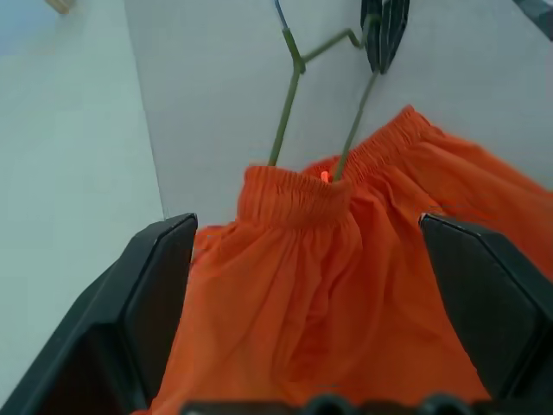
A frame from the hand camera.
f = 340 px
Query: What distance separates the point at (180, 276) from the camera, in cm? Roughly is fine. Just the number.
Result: 9
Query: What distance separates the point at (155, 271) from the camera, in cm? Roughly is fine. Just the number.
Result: 7
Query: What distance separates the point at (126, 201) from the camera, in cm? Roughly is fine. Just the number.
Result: 40
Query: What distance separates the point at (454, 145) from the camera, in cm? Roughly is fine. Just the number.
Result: 25
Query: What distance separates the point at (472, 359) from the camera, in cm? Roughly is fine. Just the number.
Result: 8
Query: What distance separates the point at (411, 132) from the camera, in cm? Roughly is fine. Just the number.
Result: 26
